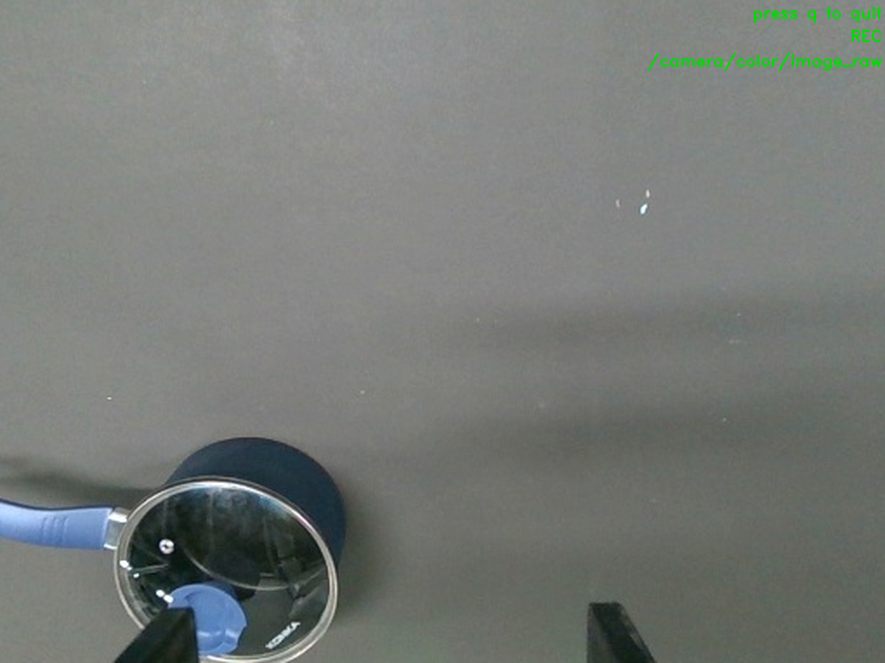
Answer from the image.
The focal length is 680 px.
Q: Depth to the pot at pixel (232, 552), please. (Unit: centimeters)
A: 51.0 centimeters
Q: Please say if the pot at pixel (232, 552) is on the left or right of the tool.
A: left
